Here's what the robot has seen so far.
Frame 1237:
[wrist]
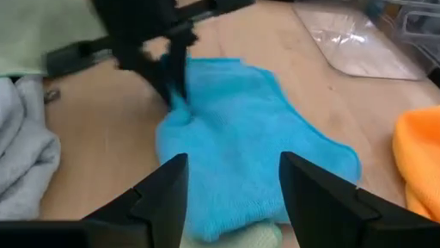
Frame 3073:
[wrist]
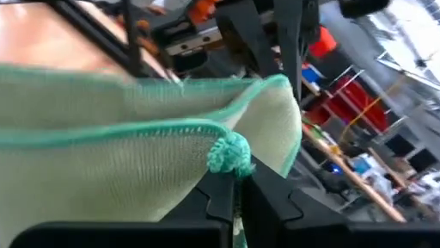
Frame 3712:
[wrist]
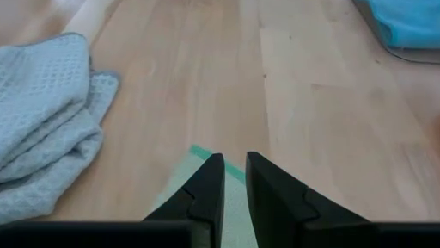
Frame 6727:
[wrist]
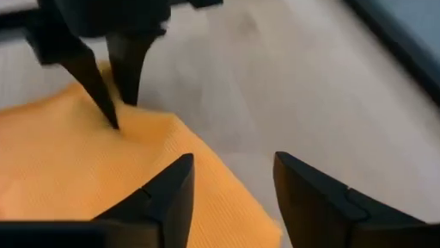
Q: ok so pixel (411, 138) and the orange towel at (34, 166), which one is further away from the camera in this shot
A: Pixel (411, 138).
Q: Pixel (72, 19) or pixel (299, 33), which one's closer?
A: Pixel (72, 19).
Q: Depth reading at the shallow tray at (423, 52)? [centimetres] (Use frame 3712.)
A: Approximately 33.4cm.
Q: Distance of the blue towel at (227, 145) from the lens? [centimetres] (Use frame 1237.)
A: Approximately 24.1cm.
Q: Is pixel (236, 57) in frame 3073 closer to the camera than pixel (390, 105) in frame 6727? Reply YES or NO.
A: YES.
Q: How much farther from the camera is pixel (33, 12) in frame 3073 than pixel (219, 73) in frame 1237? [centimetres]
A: 18.2cm.
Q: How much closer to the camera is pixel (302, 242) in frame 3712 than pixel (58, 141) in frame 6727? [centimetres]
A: 14.9cm.
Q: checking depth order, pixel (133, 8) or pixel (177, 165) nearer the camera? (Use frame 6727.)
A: Pixel (177, 165).
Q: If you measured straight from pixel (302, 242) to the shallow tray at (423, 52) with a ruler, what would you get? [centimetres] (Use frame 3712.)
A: Approximately 37.1cm.
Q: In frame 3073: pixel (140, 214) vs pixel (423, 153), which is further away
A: Pixel (423, 153).
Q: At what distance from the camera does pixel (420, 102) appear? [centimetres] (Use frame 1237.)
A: Approximately 36.0cm.
